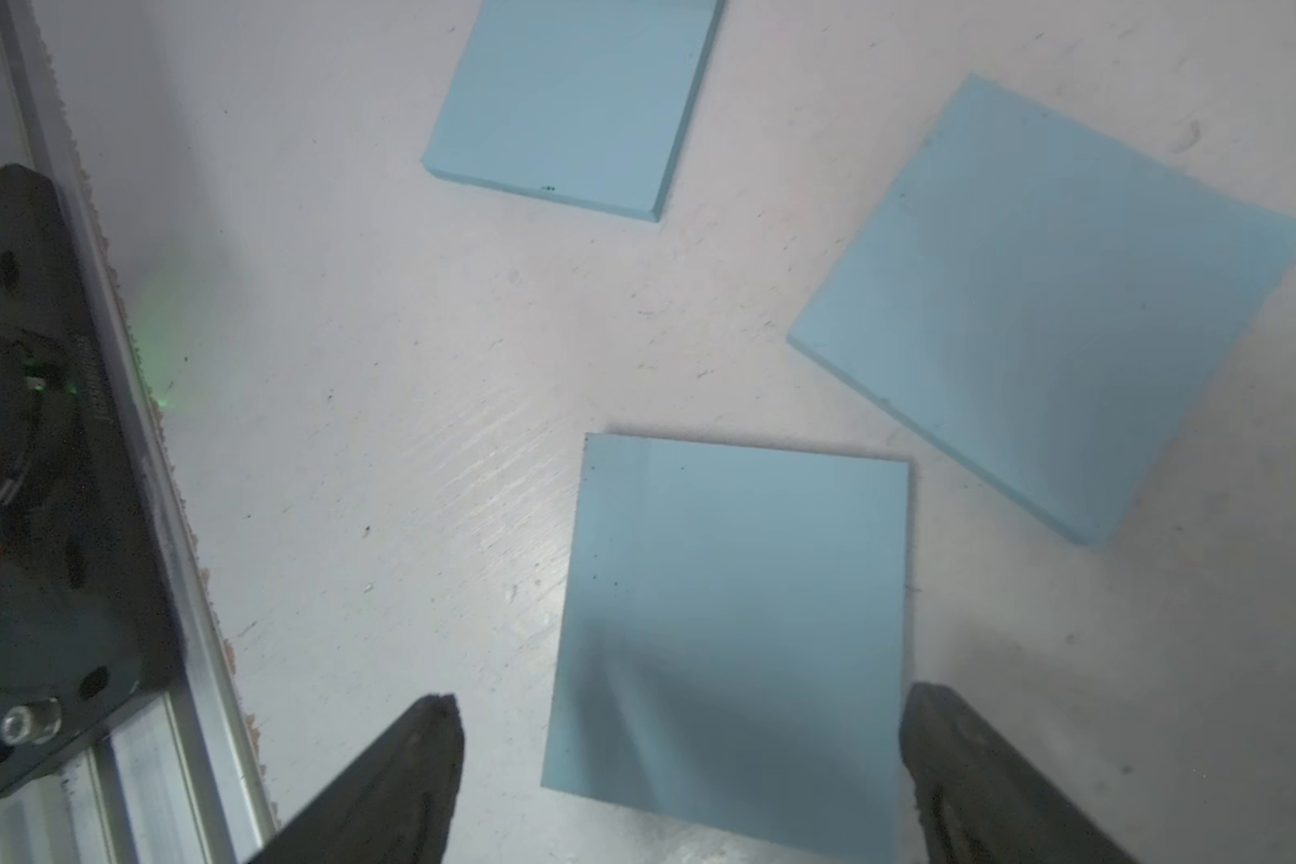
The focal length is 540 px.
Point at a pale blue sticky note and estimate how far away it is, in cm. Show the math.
Pixel: (734, 632)
Endpoints: (560, 634), (910, 665)
Size in pixels = √((910 − 560)² + (665 − 634)²) = 351 px
Physical size ≈ 7.9 cm
Distance = focal length × physical size / size in pixels = 540 × 7.9 / 351 = 12.2 cm
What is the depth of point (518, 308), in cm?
15.7
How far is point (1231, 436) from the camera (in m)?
0.115
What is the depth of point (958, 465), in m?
0.126
